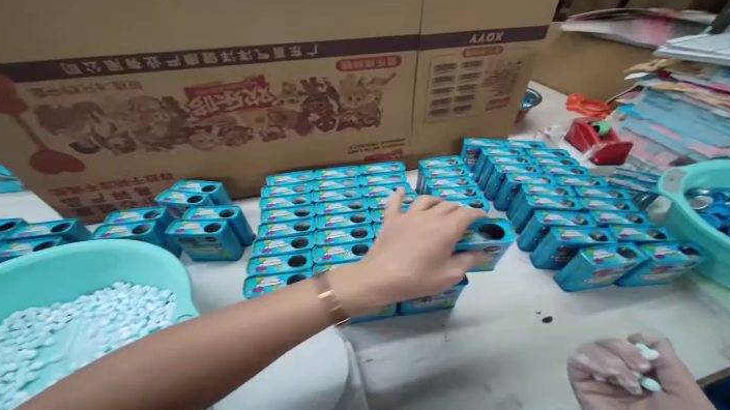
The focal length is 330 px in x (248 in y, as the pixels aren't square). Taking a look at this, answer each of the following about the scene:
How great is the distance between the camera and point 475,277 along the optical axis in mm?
515

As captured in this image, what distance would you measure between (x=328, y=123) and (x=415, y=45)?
0.225m

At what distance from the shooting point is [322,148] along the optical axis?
0.628 metres

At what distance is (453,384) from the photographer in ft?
1.288

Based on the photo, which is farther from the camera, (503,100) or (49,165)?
(503,100)

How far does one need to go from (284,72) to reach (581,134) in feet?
2.155

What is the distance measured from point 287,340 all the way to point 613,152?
75.9cm

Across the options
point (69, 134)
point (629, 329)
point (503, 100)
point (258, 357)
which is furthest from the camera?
point (503, 100)

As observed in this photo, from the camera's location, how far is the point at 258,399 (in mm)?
361

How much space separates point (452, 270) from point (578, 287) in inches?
12.56

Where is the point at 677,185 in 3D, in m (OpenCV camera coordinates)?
(0.473, -0.039, 0.479)

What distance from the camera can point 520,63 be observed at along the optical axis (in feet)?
1.929

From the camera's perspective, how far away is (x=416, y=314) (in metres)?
0.464

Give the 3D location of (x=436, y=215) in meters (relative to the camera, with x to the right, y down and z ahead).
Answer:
(0.062, 0.011, 0.284)

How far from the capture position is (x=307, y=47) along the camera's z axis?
464 millimetres

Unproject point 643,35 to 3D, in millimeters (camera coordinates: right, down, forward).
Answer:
(748, -603, 809)

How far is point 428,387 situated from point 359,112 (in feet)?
1.772

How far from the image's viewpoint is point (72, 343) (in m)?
0.456

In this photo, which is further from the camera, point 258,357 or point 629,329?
point 629,329

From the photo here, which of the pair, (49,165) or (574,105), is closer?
(49,165)

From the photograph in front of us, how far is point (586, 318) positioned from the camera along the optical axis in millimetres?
456

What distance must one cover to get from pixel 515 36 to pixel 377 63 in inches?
10.51

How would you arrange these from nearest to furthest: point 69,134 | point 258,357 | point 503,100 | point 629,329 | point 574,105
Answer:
1. point 258,357
2. point 629,329
3. point 69,134
4. point 503,100
5. point 574,105
